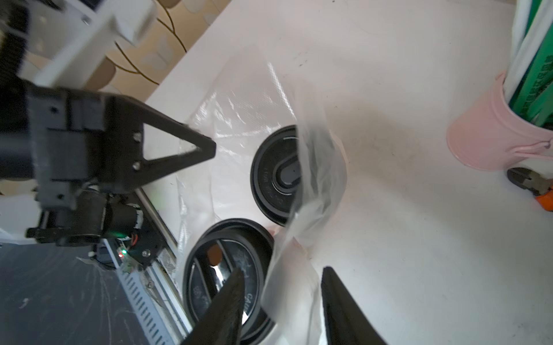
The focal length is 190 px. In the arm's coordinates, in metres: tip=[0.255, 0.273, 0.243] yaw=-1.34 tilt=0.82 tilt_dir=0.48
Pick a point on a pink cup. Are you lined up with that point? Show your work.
Pink cup: pixel (492, 139)
Going straight down, the gripper lands at: (318, 252)
Offset right in the picture ≈ 0.211 m
Offset up in the picture ≈ 0.122 m
Picture right, in the arm's axes = (cos(yaw), sin(yaw)) = (cos(-1.34), sin(-1.34)) = (0.229, -0.973)
Picture up, in the arm's axes = (-sin(yaw), cos(yaw)) = (0.973, 0.229)
Move = offset right × picture right + offset up × picture up = 0.211 × (0.229, -0.973) + 0.122 × (0.973, 0.229) = (0.167, -0.177) m
Goal = tip + move = (0.255, 0.273) + (0.167, -0.177) = (0.422, 0.096) m
Distance to move = √(0.167² + (-0.177)²) = 0.243 m
Lined up (within 0.02 m)? 0.243 ≥ 0.02, so no
